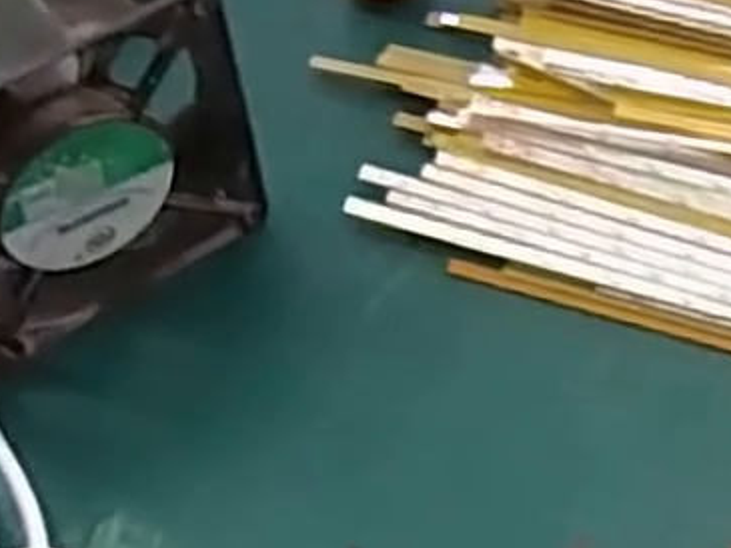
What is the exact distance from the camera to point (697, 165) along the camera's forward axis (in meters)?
0.499

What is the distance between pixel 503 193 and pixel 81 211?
5.90 inches

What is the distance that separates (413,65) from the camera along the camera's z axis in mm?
556

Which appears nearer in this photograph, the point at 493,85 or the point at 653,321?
the point at 653,321

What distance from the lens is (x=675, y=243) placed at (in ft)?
1.608

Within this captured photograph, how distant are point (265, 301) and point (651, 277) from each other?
0.138 m

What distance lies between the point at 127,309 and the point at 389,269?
9.4cm

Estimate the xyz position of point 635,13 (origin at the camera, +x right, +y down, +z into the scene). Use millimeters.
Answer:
(104, -101, 533)

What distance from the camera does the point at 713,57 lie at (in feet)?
1.689

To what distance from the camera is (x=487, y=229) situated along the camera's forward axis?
0.506 meters

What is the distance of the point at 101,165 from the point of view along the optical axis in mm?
453

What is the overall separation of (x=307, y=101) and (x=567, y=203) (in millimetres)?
112

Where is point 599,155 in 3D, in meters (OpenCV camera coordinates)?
(0.086, -0.044, 0.508)

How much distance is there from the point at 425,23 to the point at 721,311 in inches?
7.07

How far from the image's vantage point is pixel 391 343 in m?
0.492

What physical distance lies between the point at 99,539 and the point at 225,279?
10.7 centimetres

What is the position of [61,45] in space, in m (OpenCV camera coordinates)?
(-0.089, -0.067, 0.420)

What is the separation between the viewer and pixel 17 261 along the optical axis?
0.460m

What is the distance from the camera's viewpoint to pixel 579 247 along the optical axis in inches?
19.58
